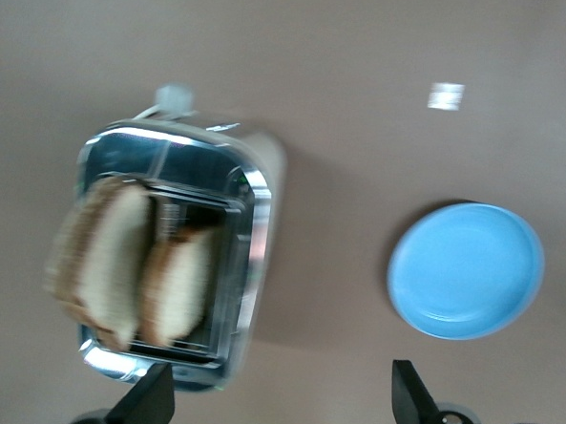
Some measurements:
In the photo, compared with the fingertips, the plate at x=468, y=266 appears higher.
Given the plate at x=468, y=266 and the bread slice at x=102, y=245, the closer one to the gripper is the bread slice.
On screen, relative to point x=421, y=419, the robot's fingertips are higher.
